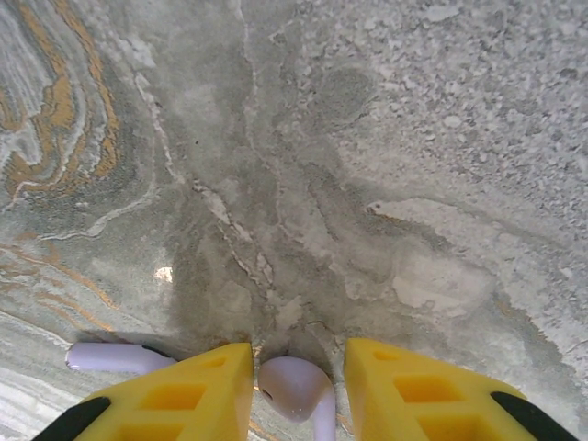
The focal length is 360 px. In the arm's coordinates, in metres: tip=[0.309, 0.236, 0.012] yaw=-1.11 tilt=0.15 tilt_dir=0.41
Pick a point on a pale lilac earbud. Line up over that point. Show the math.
Pale lilac earbud: at (295, 386)
Where the gripper would land: (299, 356)
Offset right in the image ~ -0.001 m
Offset up in the image ~ 0.000 m
Image right, in the arm's axes = (cos(yaw), sin(yaw)) = (cos(-1.11), sin(-1.11)) = (0.445, -0.896)
Image up, in the arm's axes = (-sin(yaw), cos(yaw)) = (0.896, 0.445)
Move = offset right * image right + offset up * image up = -0.001 * (0.445, -0.896) + 0.000 * (0.896, 0.445) = (0.000, 0.001) m
New position = tip + move = (0.309, 0.236) + (0.000, 0.001) = (0.309, 0.237) m
Length of the move = sqrt(0.000**2 + 0.001**2) = 0.001 m
Lined up before moving (within 0.02 m)? 0.001 < 0.02, so yes
